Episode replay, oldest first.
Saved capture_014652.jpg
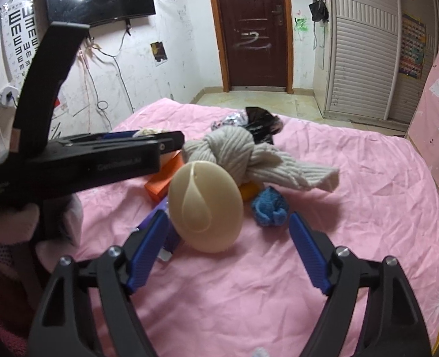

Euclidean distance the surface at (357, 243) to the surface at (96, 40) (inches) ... 53.4
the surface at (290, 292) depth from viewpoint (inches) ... 4.6
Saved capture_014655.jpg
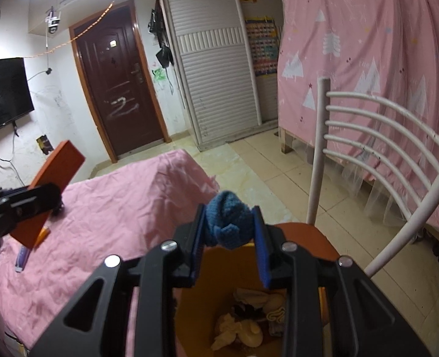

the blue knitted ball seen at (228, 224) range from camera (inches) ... 4.0
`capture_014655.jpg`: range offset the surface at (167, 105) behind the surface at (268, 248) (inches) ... 84.2
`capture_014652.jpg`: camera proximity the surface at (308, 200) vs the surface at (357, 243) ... surface at (357, 243)
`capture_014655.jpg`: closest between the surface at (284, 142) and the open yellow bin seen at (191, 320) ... open yellow bin seen at (191, 320)
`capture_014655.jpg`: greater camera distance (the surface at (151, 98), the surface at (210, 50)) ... surface at (151, 98)
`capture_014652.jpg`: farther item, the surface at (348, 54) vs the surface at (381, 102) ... surface at (381, 102)
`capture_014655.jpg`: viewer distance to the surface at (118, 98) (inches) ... 78.4
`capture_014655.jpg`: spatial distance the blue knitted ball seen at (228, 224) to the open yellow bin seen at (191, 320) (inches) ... 11.9
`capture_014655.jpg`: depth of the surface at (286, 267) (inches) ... 2.8
